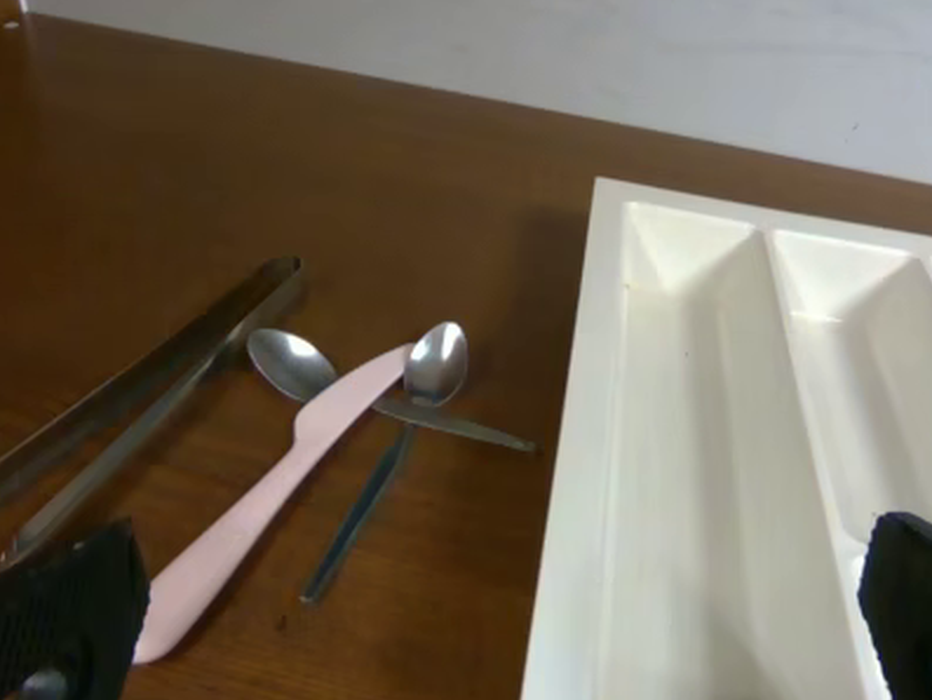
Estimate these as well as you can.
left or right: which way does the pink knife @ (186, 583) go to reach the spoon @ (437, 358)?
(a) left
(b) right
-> b
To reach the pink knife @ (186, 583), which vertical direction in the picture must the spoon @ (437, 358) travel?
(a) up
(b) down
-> b
